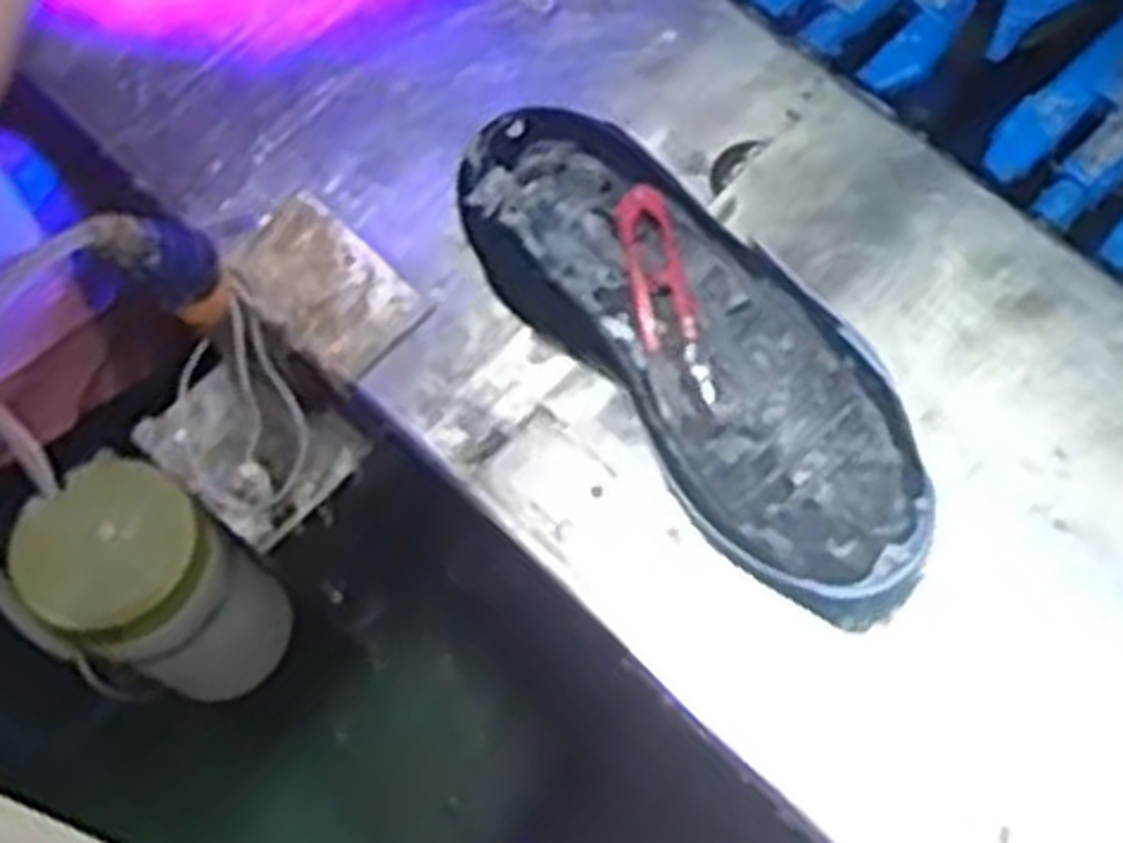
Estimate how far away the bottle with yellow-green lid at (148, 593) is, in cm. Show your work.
Opposite edges: (38, 495), (247, 695)
Real size ≈ 13.0 cm
Apparent size = √((247 - 38)² + (695 - 495)²) = 289 px
Focal length ≈ 1530 px
Distance from the camera = focal length · real size / apparent size = 1530 · 13.0 / 289 = 68.8 cm
